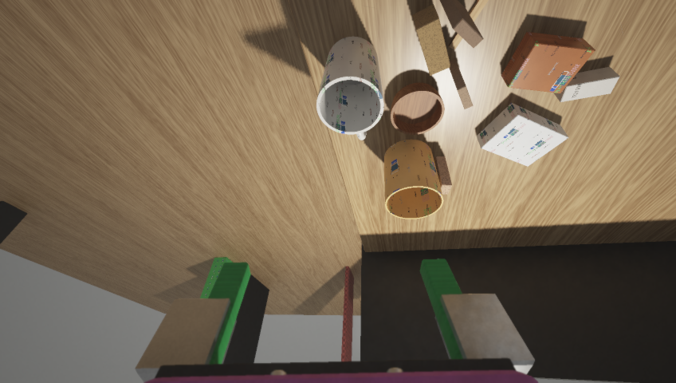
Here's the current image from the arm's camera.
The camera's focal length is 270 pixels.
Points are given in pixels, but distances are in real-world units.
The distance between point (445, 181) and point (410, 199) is 0.07 meters.
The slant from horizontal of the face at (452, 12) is 90°.
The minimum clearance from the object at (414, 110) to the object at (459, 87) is 0.02 meters.
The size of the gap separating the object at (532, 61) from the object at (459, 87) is 0.05 meters.
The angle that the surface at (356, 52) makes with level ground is 88°.
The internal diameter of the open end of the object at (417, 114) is 0.07 meters.
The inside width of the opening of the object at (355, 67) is 0.07 meters.
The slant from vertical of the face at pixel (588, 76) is 0°.
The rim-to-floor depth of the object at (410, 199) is 0.10 meters.
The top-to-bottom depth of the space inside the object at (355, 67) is 0.10 meters.
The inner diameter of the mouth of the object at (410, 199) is 0.09 meters.
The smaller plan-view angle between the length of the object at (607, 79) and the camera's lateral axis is 16°.
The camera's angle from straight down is 52°.
